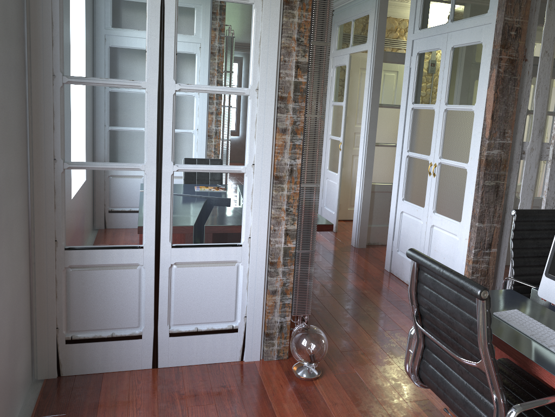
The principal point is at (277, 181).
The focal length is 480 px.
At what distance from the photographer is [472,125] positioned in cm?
354

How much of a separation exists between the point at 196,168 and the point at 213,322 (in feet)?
3.03

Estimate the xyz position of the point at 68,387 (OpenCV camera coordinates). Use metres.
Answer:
(-1.10, 1.09, 2.53)

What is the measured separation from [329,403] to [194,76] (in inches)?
73.7

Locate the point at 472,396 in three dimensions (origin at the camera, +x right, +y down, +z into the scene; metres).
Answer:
(0.68, 0.75, 1.67)

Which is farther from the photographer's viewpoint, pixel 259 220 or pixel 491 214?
pixel 491 214

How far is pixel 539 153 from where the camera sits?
3.13 metres

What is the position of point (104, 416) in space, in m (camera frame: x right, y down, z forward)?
(-0.84, 1.13, 2.33)

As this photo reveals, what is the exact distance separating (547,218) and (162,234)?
2.21 meters

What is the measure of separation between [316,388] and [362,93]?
455 centimetres

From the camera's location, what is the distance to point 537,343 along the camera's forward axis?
1746 millimetres

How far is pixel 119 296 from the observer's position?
2650 mm

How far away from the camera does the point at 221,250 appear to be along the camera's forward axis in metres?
2.75

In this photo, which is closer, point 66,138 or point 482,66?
point 66,138

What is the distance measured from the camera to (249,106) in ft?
8.72

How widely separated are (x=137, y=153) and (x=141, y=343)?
1076mm

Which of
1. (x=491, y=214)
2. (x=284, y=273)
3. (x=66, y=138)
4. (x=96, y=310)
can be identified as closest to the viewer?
(x=66, y=138)

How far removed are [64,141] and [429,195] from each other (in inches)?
113

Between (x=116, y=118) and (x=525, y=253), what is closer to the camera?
(x=116, y=118)

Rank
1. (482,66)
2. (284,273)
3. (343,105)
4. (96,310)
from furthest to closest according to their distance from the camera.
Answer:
(343,105) → (482,66) → (284,273) → (96,310)

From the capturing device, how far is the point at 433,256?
398 cm

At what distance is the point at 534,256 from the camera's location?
9.08ft

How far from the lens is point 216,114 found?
103 inches
